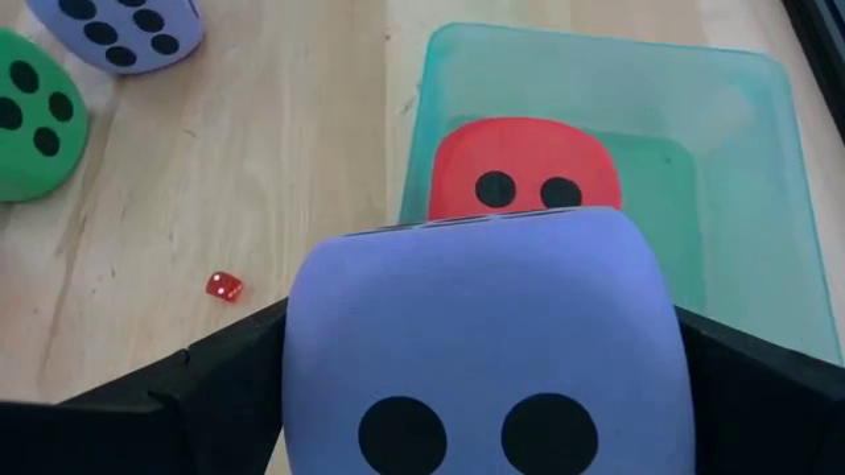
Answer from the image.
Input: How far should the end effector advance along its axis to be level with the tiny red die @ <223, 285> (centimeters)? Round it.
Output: 12
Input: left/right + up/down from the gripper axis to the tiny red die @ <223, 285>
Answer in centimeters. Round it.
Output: left by 12, then down by 5
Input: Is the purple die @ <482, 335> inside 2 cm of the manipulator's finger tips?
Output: no
